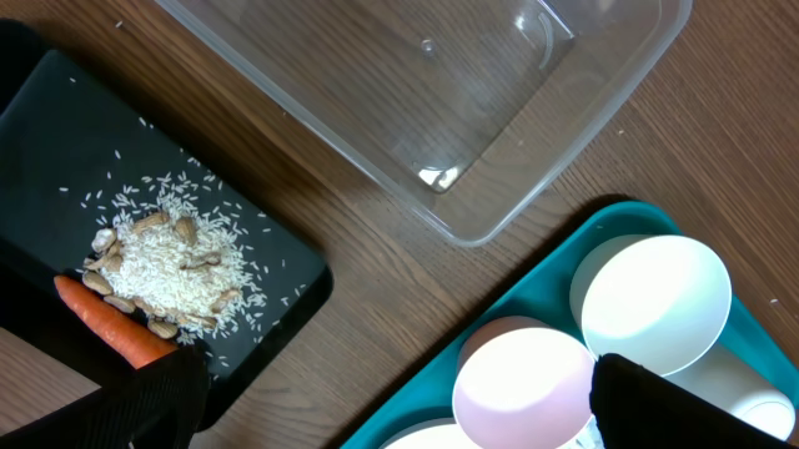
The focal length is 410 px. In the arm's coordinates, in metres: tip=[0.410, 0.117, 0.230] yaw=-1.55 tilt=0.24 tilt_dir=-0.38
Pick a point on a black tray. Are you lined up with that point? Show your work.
Black tray: at (68, 122)
Where the gripper would land: (370, 200)
Offset right in the picture ≈ -0.218 m
Offset up in the picture ≈ 0.058 m
Picture right, in the arm's axes = (cos(yaw), sin(yaw)) = (cos(-1.55), sin(-1.55)) = (0.021, -1.000)
Picture up, in the arm's axes = (-sin(yaw), cos(yaw)) = (1.000, 0.021)
Move = offset right × picture right + offset up × picture up = -0.218 × (0.021, -1.000) + 0.058 × (1.000, 0.021) = (0.053, 0.219) m
Target = tip + move = (0.410, 0.117) + (0.053, 0.219) = (0.463, 0.336) m
Length of the move = √(0.053² + 0.219²) = 0.225 m
Lined up (within 0.02 m)? 0.225 ≥ 0.02, so no
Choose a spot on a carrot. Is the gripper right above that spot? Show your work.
Carrot: at (134, 342)
Where the gripper would land: (370, 200)
Offset right in the picture ≈ -0.185 m
Offset up in the picture ≈ -0.108 m
Picture right, in the arm's axes = (cos(yaw), sin(yaw)) = (cos(-1.55), sin(-1.55)) = (0.021, -1.000)
Picture up, in the arm's axes = (-sin(yaw), cos(yaw)) = (1.000, 0.021)
Move = offset right × picture right + offset up × picture up = -0.185 × (0.021, -1.000) + (-0.108) × (1.000, 0.021) = (-0.112, 0.183) m
Target = tip + move = (0.410, 0.117) + (-0.112, 0.183) = (0.298, 0.300) m
Length of the move = √((-0.112)² + 0.183²) = 0.215 m
Lined up (within 0.02 m)? 0.215 ≥ 0.02, so no
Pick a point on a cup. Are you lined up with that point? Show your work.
Cup: at (651, 294)
Where the gripper would land: (370, 200)
Offset right in the picture ≈ 0.238 m
Offset up in the picture ≈ -0.079 m
Picture right, in the arm's axes = (cos(yaw), sin(yaw)) = (cos(-1.55), sin(-1.55)) = (0.021, -1.000)
Picture up, in the arm's axes = (-sin(yaw), cos(yaw)) = (1.000, 0.021)
Move = offset right × picture right + offset up × picture up = 0.238 × (0.021, -1.000) + (-0.079) × (1.000, 0.021) = (-0.074, -0.240) m
Target = tip + move = (0.410, 0.117) + (-0.074, -0.240) = (0.336, -0.123) m
Length of the move = √((-0.074)² + (-0.240)²) = 0.251 m
Lined up (within 0.02 m)? 0.251 ≥ 0.02, so no
